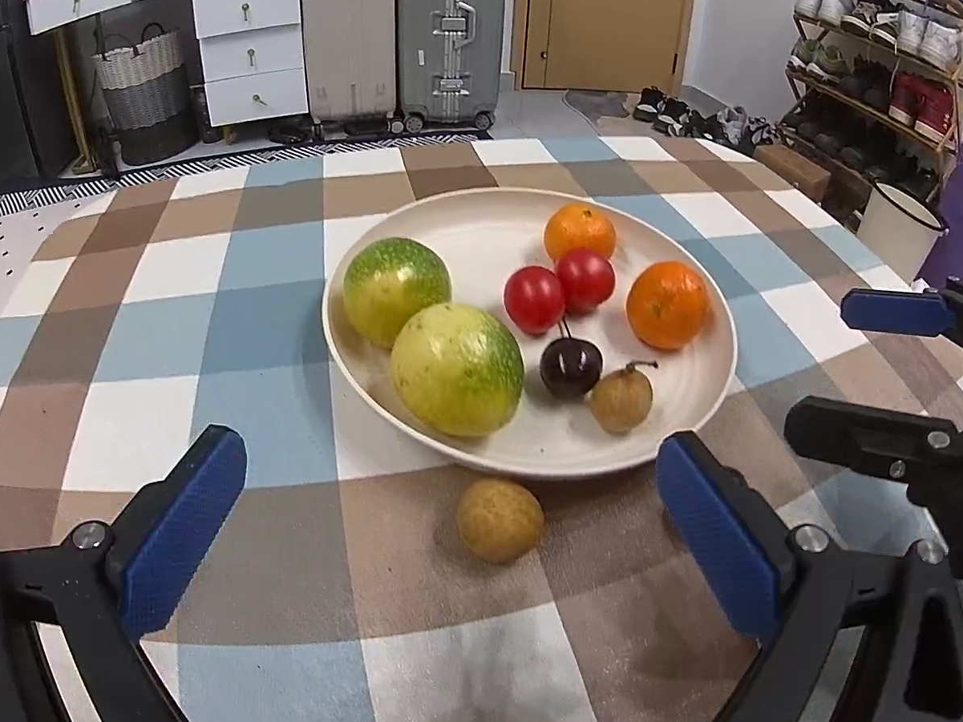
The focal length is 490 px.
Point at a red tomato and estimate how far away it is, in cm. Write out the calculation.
Position in the image: (585, 275)
Edge pixels: (576, 248), (596, 305)
Apparent span = sqrt((596 - 576)^2 + (305 - 248)^2) = 60 px
Actual span ≈ 3.5 cm
Depth = focal length * actual span / apparent span = 490 * 3.5 / 60 = 28.6 cm
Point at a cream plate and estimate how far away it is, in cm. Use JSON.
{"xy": [487, 235], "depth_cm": 34.5}
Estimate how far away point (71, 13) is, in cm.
111.0
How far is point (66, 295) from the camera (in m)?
0.293
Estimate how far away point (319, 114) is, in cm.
183.5
